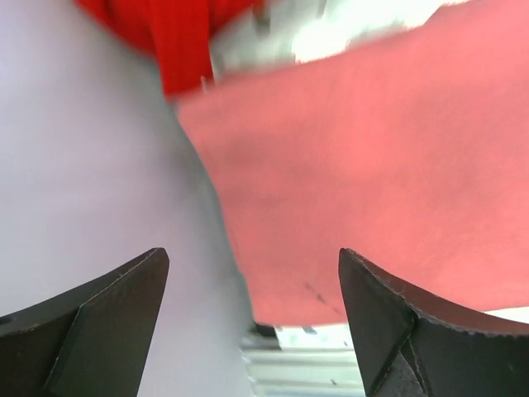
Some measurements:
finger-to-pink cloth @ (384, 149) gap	5.9 in.
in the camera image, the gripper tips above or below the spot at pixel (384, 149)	Below.
